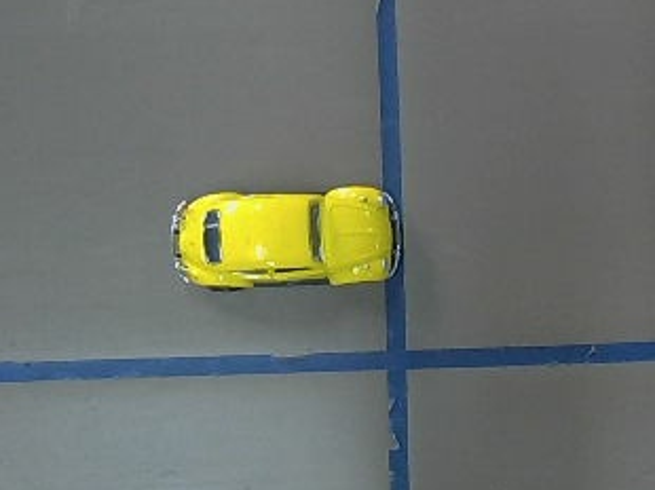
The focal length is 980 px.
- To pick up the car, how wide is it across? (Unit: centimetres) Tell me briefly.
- Somewhere near 4 centimetres.
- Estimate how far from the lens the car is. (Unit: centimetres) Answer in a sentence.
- I'd say 46 centimetres.
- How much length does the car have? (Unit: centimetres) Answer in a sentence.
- I'd say 11 centimetres.
